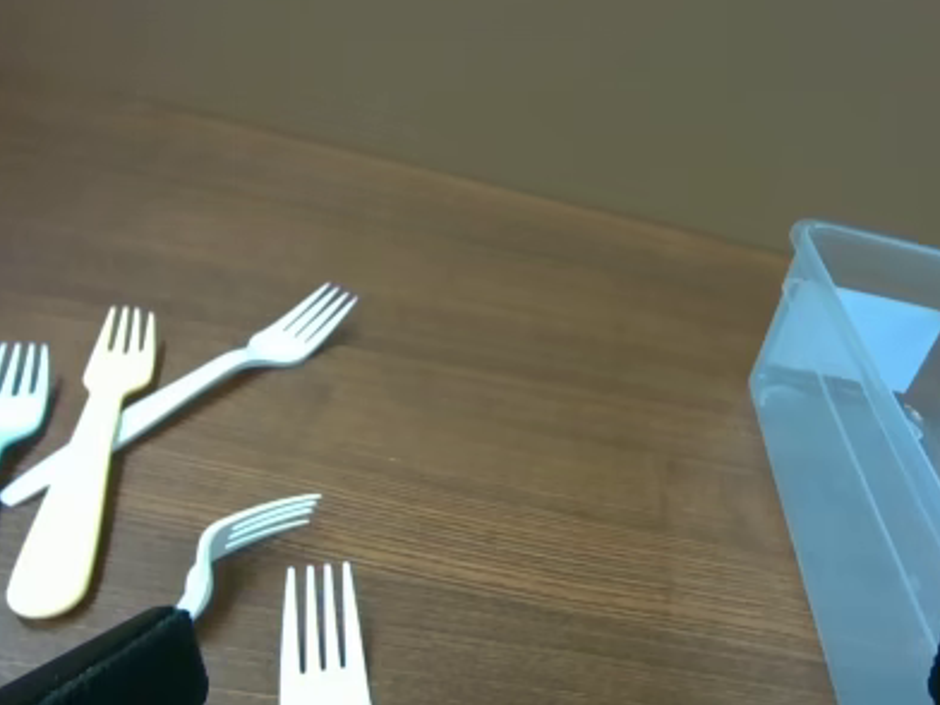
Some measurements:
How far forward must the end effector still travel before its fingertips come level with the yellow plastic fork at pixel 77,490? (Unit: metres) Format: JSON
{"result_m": 0.157}
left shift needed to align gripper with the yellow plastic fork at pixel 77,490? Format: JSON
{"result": true}
